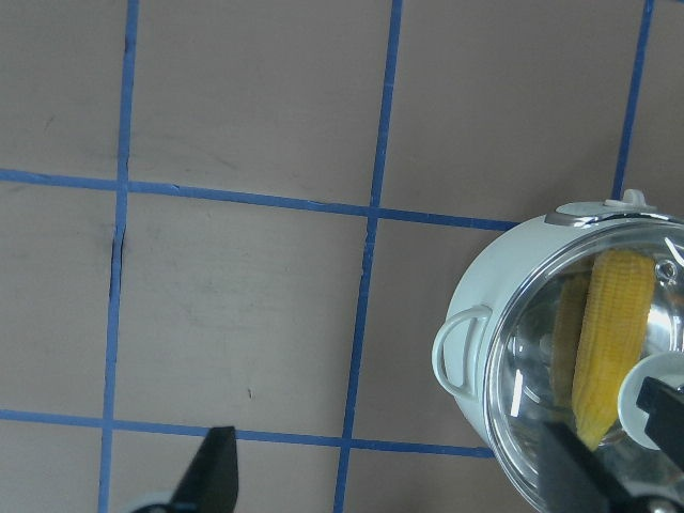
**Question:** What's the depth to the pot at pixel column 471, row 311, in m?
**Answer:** 0.384 metres.

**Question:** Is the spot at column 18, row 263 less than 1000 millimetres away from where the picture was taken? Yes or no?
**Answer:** Yes.

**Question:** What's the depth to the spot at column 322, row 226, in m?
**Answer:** 0.483 metres.

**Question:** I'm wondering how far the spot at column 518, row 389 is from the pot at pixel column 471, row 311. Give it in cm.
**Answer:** 13.5 centimetres.

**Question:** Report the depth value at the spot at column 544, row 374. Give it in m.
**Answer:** 0.464 metres.

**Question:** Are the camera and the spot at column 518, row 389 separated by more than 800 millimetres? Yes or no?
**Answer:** No.

